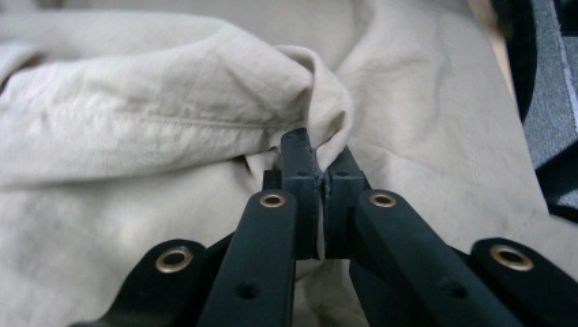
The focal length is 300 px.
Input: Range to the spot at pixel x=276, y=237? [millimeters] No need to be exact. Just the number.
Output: 63
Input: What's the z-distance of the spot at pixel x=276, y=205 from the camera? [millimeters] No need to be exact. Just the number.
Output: 74
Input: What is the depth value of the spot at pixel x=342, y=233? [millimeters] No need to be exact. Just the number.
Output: 87
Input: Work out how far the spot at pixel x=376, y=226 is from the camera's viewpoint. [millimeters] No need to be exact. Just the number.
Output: 66
